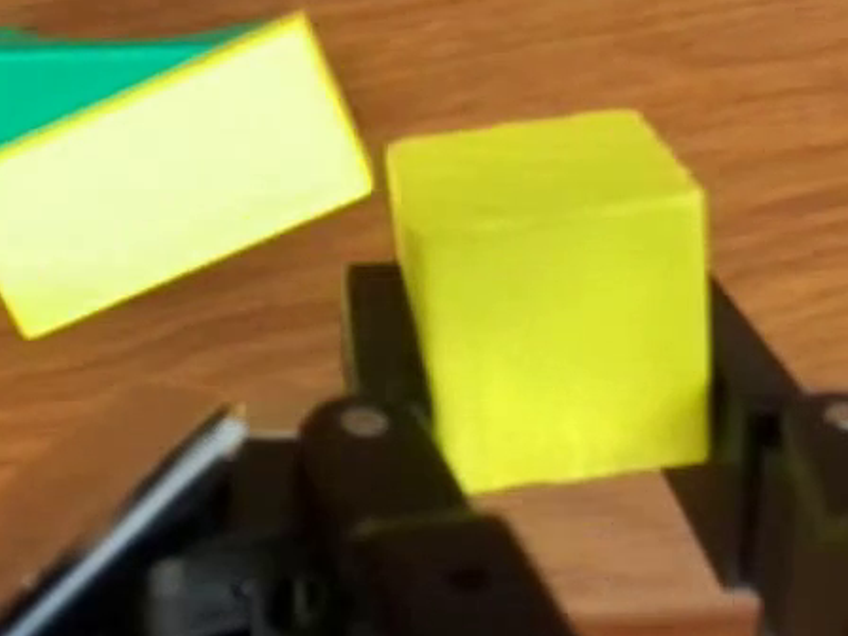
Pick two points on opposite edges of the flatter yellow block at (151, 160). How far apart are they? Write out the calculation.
Actual size: about 2.6 cm
Opposite edges: (122, 93), (199, 268)
Size in pixels = sqrt((199 - 122)^2 + (268 - 93)^2) = 191 px
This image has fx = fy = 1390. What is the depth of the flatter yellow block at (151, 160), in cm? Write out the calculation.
Depth = focal length * actual size / size in pixels = 1390 * 2.6 / 191 = 18.9 cm
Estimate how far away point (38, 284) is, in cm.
18.8
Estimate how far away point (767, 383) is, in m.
0.14
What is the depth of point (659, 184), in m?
0.14
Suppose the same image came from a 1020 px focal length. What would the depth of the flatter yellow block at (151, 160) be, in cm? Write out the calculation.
Depth = focal length * actual size / size in pixels = 1020 * 2.6 / 191 = 13.9 cm
